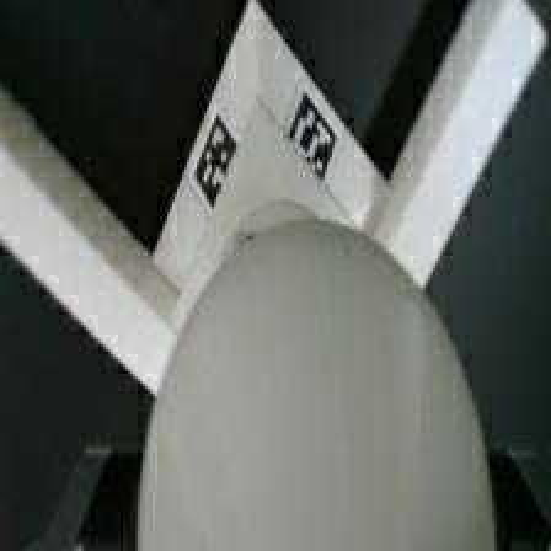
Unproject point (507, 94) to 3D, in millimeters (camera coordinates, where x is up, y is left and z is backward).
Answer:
(41, -95, -162)

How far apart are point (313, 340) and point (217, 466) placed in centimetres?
2.1

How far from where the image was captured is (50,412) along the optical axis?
0.211 metres

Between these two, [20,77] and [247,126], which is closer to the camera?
[247,126]

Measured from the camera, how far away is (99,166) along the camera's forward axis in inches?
7.48

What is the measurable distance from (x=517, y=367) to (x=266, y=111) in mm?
177

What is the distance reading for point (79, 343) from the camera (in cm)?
20.5

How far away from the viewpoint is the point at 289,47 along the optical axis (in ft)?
0.607

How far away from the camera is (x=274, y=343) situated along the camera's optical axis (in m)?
0.070

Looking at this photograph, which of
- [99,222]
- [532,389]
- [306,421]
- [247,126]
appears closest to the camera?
[306,421]

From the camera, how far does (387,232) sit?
0.178 m

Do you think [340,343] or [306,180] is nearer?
[340,343]

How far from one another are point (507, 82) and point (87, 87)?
0.612 feet

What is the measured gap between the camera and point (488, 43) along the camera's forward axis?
15.9 centimetres

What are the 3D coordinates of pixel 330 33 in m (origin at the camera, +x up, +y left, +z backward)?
(0.064, -0.024, -0.185)

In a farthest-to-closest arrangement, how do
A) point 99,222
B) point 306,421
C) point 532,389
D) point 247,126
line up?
point 532,389 > point 99,222 > point 247,126 > point 306,421

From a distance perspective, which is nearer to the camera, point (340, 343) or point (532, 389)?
point (340, 343)

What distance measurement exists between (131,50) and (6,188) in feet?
0.204

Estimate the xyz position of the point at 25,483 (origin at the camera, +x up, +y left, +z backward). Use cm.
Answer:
(-6.7, 14.2, -21.8)

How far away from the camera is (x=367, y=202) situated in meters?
0.184

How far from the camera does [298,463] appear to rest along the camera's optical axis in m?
0.065

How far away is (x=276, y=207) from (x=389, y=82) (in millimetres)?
89
